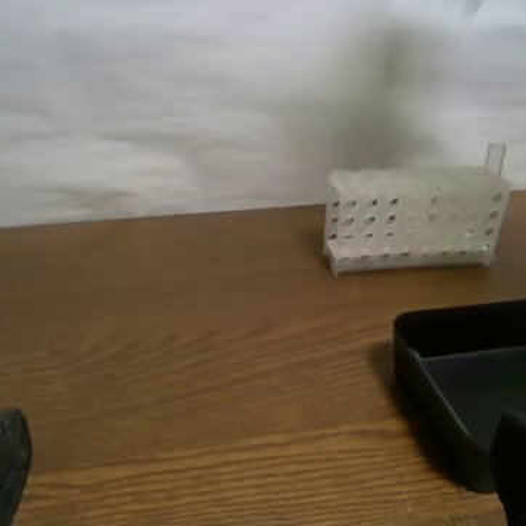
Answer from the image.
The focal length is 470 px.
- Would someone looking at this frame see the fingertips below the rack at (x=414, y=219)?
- Yes.
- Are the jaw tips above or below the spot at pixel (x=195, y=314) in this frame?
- In the frame, the jaw tips are below the spot at pixel (x=195, y=314).
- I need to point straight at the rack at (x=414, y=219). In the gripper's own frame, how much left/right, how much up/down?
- It's 14.9 centimeters right and 10.0 centimeters down in the gripper's frame.
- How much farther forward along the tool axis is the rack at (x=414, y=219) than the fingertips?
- About 38.8 centimeters.
